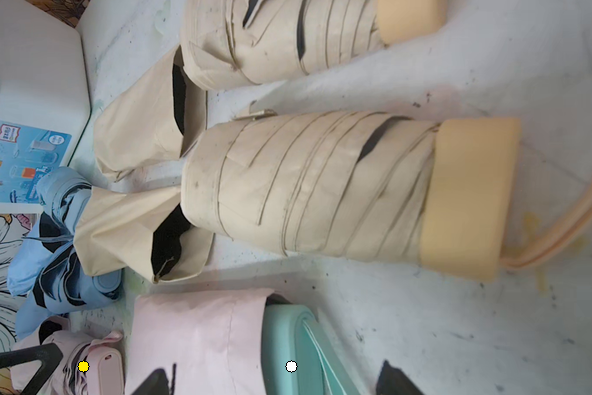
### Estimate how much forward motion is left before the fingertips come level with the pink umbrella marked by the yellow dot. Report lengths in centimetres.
about 14.1 cm

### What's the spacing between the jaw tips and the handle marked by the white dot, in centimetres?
about 5.2 cm

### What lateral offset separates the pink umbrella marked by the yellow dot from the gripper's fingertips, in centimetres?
left 20.1 cm

